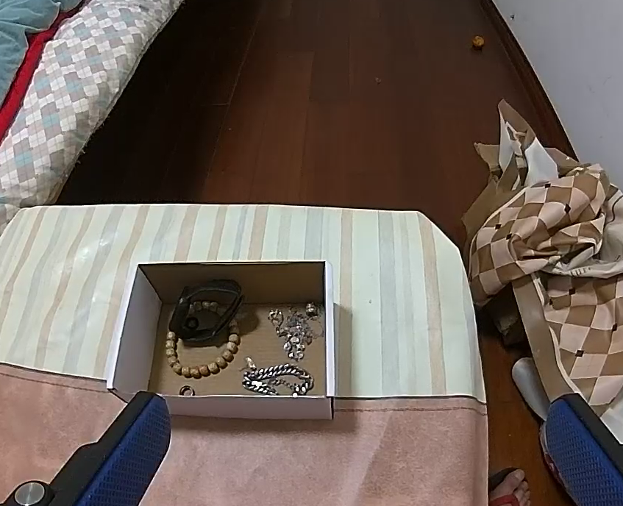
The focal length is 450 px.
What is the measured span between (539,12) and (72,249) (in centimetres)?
148.8

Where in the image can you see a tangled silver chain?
(296, 328)

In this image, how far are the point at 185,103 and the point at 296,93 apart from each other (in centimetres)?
36.2

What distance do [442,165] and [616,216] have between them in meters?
0.522

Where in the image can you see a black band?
[207, 315]

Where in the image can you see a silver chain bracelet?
[280,379]

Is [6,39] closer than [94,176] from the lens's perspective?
Yes

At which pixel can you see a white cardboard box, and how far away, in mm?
(129, 326), 374 mm

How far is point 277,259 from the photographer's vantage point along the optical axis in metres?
0.481

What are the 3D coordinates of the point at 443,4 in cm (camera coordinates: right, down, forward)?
(57.4, -113.8, 177.9)

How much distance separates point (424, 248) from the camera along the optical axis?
46.5cm

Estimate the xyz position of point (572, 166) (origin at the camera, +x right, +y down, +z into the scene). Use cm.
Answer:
(58.3, -20.1, 88.9)

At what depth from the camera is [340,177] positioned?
116.4 centimetres

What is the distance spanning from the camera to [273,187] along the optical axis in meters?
1.156

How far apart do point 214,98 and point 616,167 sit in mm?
1182

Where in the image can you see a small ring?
[188, 392]

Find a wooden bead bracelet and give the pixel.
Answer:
(203, 356)

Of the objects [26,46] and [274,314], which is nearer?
[274,314]

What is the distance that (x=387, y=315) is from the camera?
43.3 centimetres

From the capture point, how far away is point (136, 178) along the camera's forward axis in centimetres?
119.6

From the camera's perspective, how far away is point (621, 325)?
63.5cm

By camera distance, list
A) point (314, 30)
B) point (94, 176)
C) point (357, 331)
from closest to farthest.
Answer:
point (357, 331) → point (94, 176) → point (314, 30)

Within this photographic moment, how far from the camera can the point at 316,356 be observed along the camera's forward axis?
41.5cm
